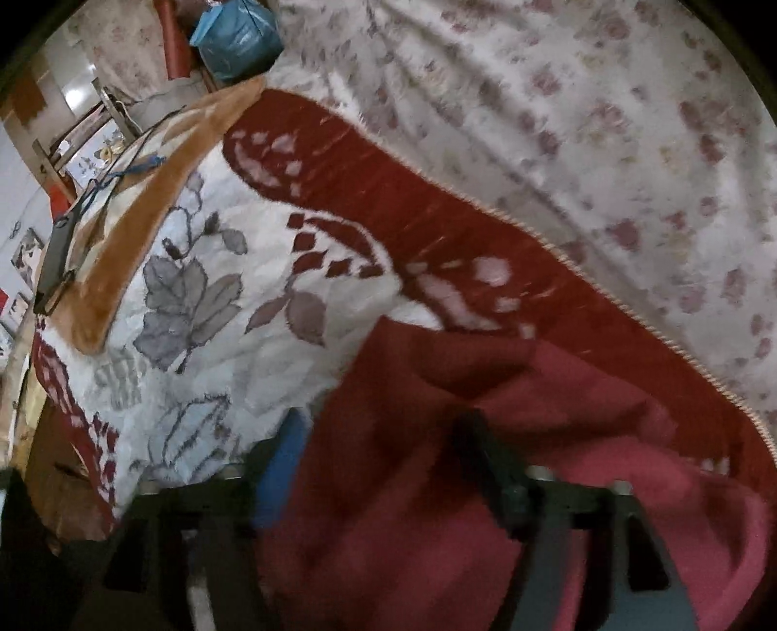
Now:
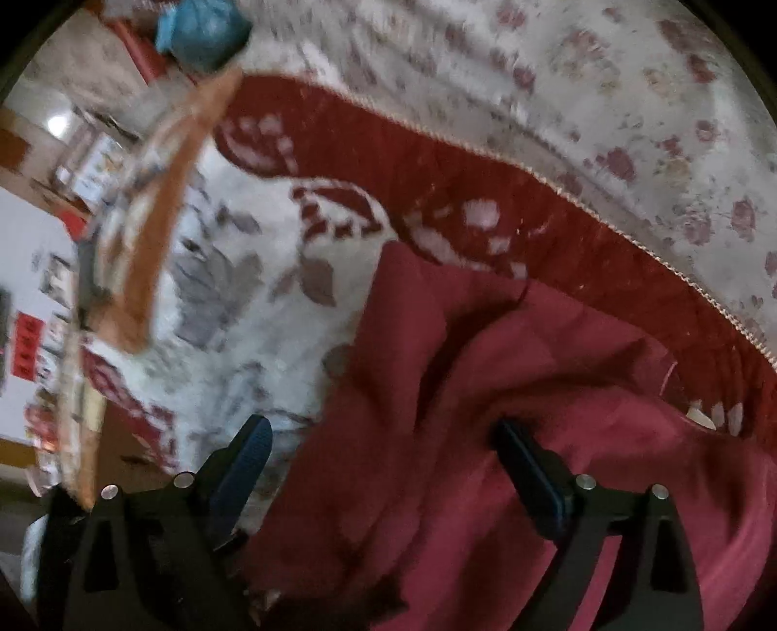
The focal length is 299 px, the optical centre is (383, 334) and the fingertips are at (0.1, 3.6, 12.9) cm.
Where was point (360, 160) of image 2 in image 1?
[367, 199]
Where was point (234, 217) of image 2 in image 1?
[223, 230]
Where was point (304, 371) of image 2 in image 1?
[279, 412]
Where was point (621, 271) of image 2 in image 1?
[618, 337]
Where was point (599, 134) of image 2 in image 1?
[611, 205]
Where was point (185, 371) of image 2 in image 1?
[136, 388]
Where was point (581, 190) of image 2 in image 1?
[584, 258]
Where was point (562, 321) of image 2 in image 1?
[572, 380]
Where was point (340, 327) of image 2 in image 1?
[328, 370]
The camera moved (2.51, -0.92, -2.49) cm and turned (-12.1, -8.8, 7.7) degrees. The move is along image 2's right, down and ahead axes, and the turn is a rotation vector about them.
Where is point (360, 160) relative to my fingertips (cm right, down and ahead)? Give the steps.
Same point in image 1: (367, 199)
Lens distortion: too large to triangulate
Depth: about 26.1 cm
Right of the camera: about -2.3 cm
Down from the camera: about -17.4 cm
Offset = (right, down, depth) - fingertips = (-2.3, -17.4, 26.1) - (0.1, 3.6, 12.9) = (-2.4, -21.0, 13.2) cm
Between the fingers? no
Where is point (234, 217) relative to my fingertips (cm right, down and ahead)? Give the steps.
Same point in image 1: (223, 230)
Lens distortion: too large to triangulate
Depth: about 26.5 cm
Right of the camera: about -15.5 cm
Down from the camera: about -12.2 cm
Offset = (right, down, depth) - fingertips = (-15.5, -12.2, 26.5) - (0.1, 3.6, 12.9) = (-15.6, -15.8, 13.6) cm
Between the fingers? no
